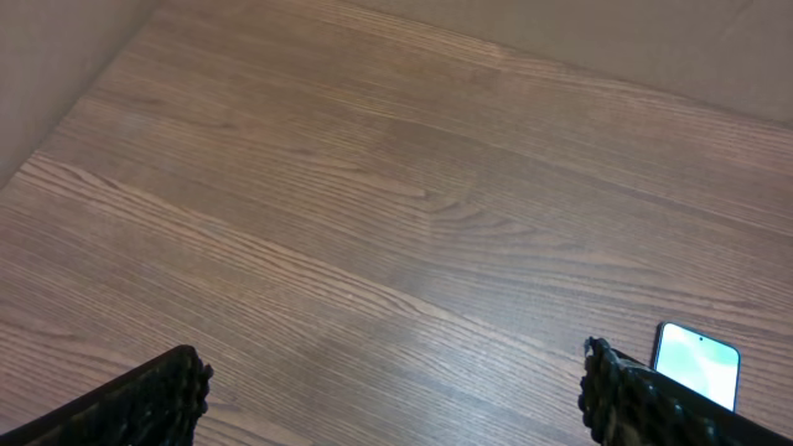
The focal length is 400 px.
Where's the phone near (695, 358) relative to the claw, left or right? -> right
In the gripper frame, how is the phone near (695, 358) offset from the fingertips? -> right: 295 mm, then down: 220 mm, then forward: 224 mm
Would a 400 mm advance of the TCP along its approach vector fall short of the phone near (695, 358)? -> no
